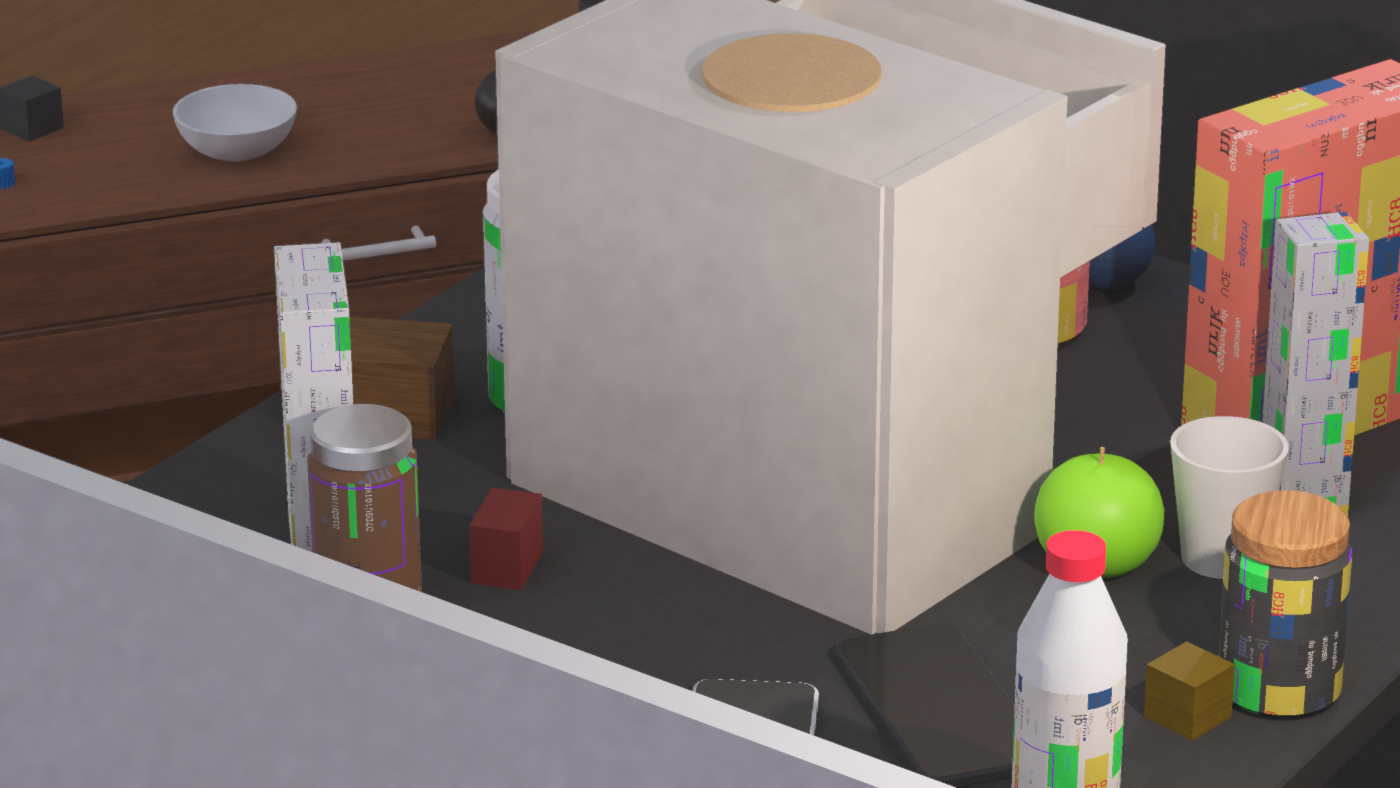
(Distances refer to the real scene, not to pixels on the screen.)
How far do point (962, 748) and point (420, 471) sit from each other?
0.448 meters

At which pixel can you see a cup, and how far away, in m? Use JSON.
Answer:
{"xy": [1220, 481], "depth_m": 2.487}

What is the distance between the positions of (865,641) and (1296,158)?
389mm

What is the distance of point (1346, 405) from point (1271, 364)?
0.050m

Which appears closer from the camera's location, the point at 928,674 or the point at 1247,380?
the point at 928,674

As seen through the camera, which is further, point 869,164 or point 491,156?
point 491,156

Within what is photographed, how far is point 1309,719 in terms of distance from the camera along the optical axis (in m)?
2.393

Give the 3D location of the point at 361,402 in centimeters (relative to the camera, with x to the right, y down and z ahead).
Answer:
(-20.7, 0.5, 267.3)

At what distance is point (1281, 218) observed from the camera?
2563 mm

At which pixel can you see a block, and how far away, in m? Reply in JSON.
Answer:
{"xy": [506, 538], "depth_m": 2.503}

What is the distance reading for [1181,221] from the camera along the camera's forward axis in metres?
3.082

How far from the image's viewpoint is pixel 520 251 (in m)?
2.548

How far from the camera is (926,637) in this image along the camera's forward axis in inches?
96.62

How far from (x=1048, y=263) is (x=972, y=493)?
138 millimetres

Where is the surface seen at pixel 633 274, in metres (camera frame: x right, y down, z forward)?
(-0.038, -0.068, 2.492)

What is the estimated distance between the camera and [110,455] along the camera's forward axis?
164.88 inches

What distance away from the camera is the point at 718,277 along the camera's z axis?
2.448 meters

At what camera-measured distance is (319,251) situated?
250.6 cm
